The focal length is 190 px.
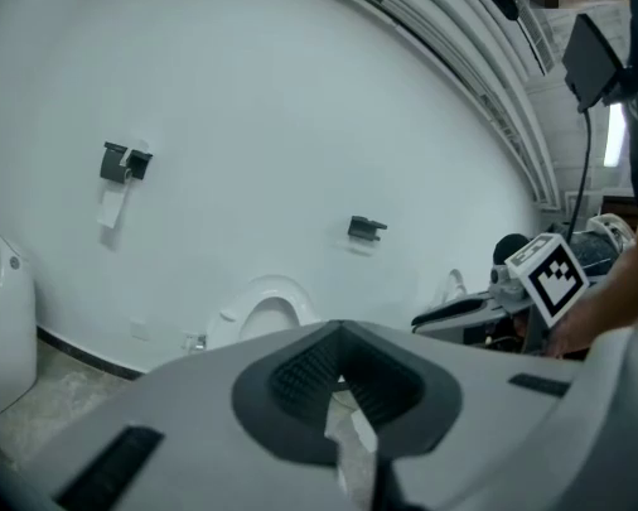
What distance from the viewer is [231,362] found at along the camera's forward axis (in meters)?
0.07

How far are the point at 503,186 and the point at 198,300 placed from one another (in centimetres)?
302.9

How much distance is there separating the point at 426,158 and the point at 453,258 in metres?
0.83

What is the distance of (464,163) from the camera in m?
1.21

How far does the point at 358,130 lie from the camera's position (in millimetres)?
860

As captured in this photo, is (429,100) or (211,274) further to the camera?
(429,100)

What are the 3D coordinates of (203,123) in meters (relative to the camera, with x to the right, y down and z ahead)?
(-0.506, -0.534, 0.632)

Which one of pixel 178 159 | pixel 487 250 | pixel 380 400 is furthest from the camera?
pixel 487 250

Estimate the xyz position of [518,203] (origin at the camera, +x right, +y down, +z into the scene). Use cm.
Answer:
(294.4, -67.2, 184.7)

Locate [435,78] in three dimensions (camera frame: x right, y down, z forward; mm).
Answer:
(921, -1424, 965)

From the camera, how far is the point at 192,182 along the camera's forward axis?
682 millimetres

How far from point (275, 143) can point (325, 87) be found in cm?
41.9

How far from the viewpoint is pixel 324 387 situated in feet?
0.32

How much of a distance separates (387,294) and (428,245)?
45.6 cm

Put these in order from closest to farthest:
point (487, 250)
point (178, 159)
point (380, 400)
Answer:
point (380, 400) → point (178, 159) → point (487, 250)

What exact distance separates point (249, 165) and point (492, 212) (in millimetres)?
2275

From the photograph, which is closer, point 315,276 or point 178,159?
point 178,159

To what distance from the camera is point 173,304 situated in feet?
2.47

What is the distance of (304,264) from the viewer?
921 mm

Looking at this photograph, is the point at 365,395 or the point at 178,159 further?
the point at 178,159

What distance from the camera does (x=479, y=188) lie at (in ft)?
4.43

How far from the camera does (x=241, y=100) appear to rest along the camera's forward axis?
25.69 inches

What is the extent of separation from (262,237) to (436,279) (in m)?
1.25
